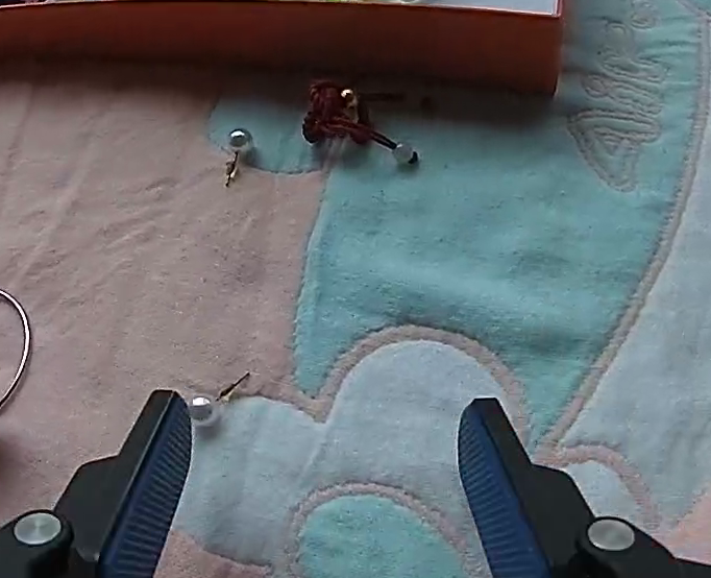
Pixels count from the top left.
* **the spot at pixel 704,142 vs the spot at pixel 411,548 closest:** the spot at pixel 411,548
* **the spot at pixel 386,554 vs the spot at pixel 48,6 closest:** the spot at pixel 386,554
* **lens-to-spot at pixel 272,442 distance:** 0.14 m
* **the spot at pixel 525,334 range from camera:** 0.15 m
* **the spot at pixel 23,499 z distance from camera:** 0.14 m
* **the spot at pixel 48,6 to the spot at pixel 525,334 straight line:** 0.19 m
